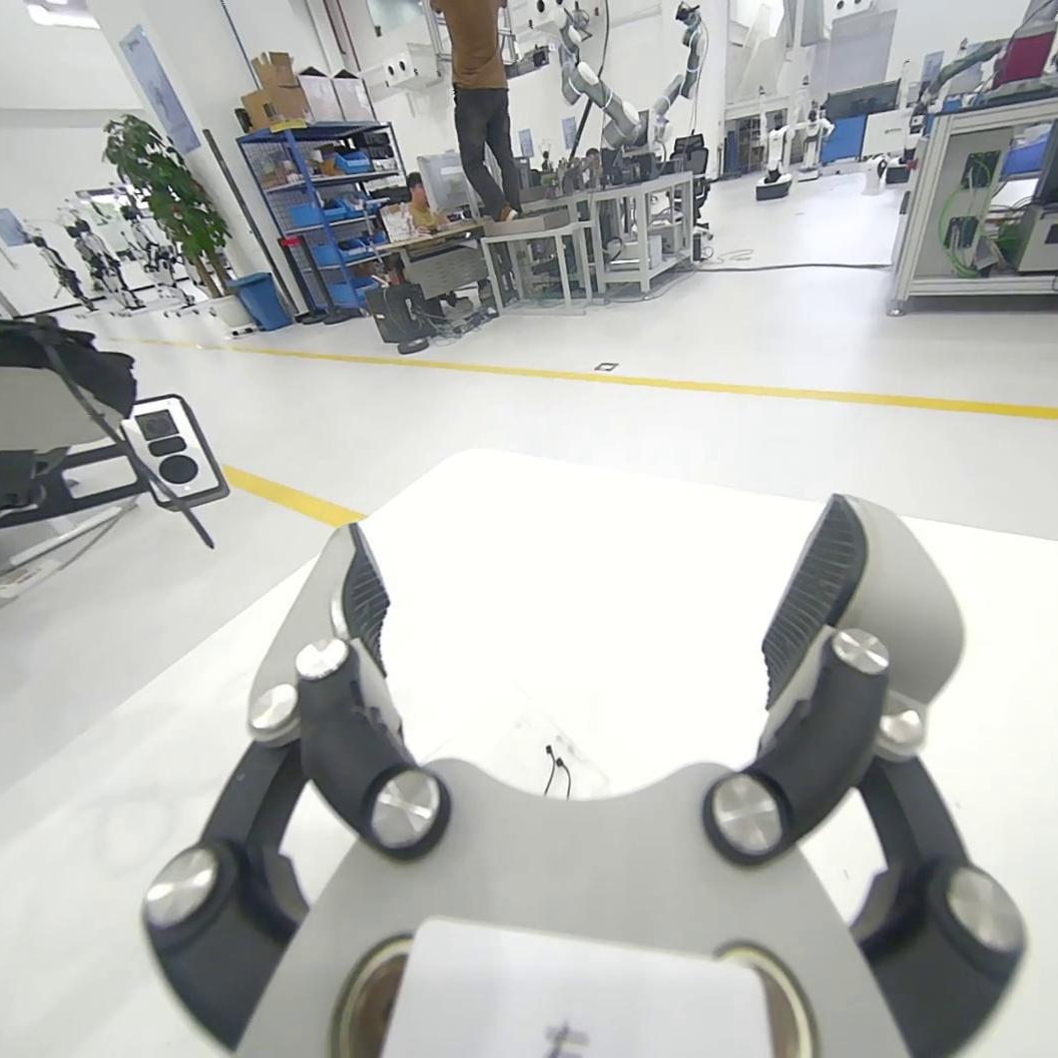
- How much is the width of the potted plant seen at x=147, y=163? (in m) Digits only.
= 0.531
